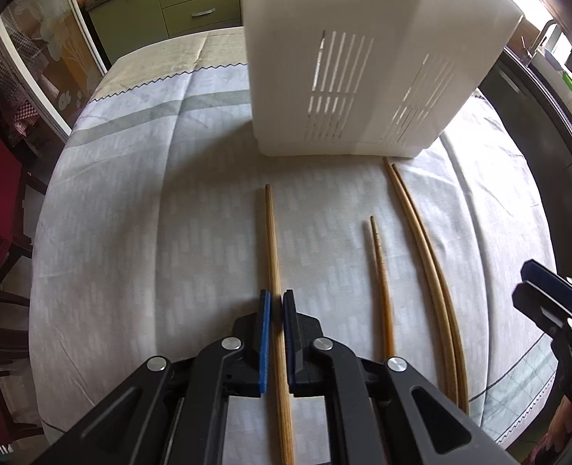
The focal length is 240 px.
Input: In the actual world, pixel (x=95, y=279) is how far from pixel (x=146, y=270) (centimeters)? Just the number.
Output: 4.5
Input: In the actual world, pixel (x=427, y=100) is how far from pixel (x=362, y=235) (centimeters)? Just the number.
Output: 9.6
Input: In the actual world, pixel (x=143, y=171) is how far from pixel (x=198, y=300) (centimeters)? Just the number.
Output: 10.7
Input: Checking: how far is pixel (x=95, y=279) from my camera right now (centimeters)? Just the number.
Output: 12.3
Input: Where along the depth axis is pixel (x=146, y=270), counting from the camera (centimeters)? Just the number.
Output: 12.9
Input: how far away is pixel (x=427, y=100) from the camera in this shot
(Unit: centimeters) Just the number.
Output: 10.5
